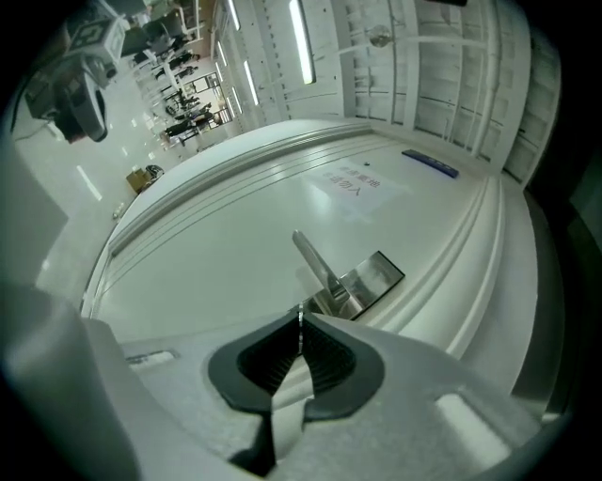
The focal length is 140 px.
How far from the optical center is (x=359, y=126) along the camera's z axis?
0.874 metres

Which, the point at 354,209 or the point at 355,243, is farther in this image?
the point at 354,209

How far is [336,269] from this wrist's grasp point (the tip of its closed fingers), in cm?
16.1

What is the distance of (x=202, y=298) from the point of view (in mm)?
251

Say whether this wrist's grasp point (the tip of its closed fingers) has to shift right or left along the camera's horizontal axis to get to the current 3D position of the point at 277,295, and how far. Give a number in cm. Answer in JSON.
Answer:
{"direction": "left", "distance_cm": 3.5}

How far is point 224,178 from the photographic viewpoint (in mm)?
668

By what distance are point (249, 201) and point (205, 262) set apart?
0.823ft

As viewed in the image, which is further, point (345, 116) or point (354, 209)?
point (345, 116)

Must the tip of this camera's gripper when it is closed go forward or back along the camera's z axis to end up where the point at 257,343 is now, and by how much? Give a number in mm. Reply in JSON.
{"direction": "back", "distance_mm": 45}

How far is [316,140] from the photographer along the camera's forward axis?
2.530ft

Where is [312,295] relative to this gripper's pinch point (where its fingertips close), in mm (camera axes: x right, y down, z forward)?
(25, 43, 119)

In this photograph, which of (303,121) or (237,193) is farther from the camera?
(303,121)

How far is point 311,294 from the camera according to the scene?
0.228 metres

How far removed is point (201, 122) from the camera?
11.195 ft

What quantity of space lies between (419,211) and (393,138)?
0.833 m

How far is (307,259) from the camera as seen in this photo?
220mm

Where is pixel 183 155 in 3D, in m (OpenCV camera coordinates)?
(-4.071, -2.866, 3.626)

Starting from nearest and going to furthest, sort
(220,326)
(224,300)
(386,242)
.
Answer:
(220,326), (224,300), (386,242)

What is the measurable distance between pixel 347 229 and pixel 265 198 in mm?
293

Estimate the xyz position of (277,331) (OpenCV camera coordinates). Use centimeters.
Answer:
(-1.5, 5.6, 7.6)

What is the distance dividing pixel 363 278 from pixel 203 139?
608.6 centimetres

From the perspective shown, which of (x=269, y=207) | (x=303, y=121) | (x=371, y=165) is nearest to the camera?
(x=269, y=207)

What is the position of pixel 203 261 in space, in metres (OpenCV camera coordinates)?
(-0.254, 0.061, 0.322)

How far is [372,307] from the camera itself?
19.2cm

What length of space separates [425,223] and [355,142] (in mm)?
728

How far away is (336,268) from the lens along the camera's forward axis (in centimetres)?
25.2

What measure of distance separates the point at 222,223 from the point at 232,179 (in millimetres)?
346
